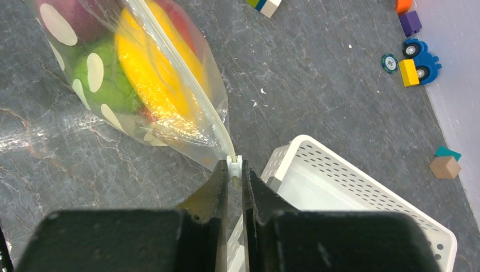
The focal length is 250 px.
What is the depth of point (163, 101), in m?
0.184
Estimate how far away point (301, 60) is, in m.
0.406
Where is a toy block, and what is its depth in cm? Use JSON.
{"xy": [445, 168], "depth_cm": 43.6}
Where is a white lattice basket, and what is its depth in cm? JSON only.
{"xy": [304, 161], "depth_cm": 35.8}
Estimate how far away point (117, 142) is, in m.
0.305
